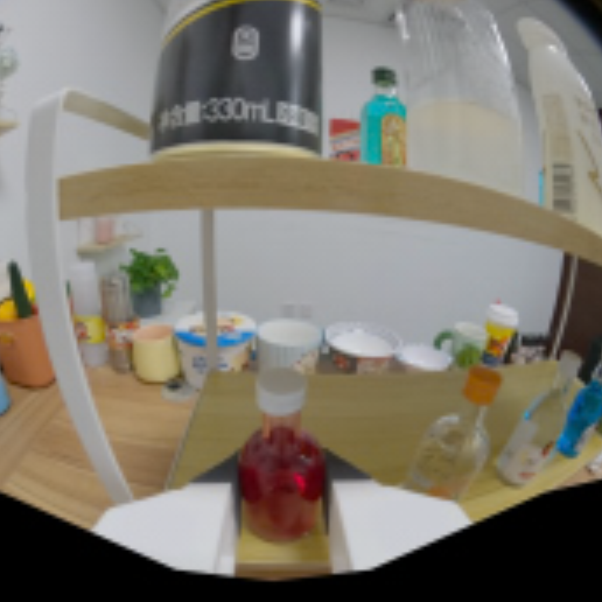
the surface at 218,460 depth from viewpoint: 179 millimeters
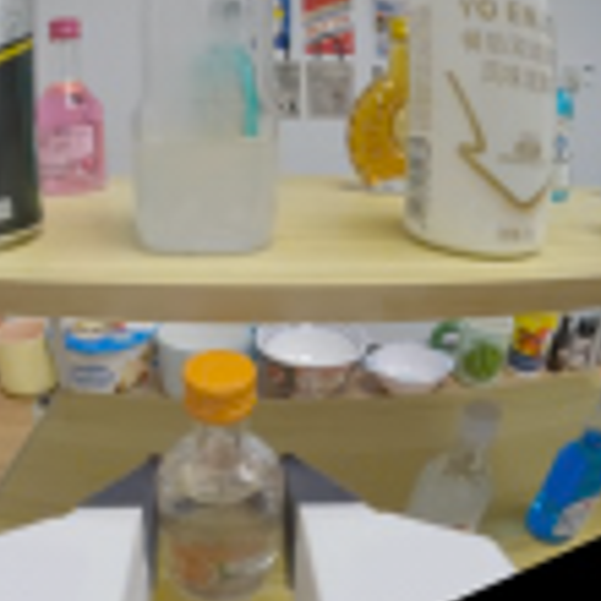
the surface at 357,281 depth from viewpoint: 121 millimeters
